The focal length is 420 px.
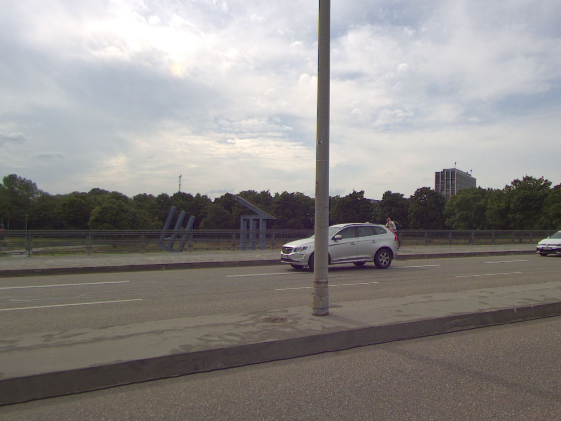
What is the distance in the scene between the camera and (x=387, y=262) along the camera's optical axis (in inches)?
640

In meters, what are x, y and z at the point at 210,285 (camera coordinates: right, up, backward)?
(-1.59, -1.63, -9.67)

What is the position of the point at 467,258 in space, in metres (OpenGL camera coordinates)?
(8.30, -2.05, -18.05)

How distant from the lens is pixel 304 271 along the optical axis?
42.5 feet

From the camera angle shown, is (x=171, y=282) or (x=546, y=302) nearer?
(x=546, y=302)

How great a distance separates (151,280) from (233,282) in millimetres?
2161

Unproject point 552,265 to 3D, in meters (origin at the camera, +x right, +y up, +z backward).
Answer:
(9.61, -1.87, -14.16)

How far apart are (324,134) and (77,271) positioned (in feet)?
33.9

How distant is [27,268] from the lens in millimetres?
13909

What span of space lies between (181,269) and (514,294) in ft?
32.3

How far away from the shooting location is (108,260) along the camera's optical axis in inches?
589

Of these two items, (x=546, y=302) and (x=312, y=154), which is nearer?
(x=312, y=154)

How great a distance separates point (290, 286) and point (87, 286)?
4454mm

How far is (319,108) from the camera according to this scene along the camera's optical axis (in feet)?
17.9

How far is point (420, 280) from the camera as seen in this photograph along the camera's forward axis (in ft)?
33.0

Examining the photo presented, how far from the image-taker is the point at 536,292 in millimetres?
6542

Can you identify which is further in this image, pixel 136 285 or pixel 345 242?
pixel 345 242

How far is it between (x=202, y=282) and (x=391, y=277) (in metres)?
4.79

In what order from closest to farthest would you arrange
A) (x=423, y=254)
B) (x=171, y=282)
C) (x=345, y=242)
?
(x=171, y=282) < (x=345, y=242) < (x=423, y=254)

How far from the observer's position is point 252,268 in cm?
1385

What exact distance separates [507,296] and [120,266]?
12339 mm

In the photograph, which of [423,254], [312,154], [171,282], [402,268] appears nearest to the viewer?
[312,154]

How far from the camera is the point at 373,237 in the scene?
15452 millimetres
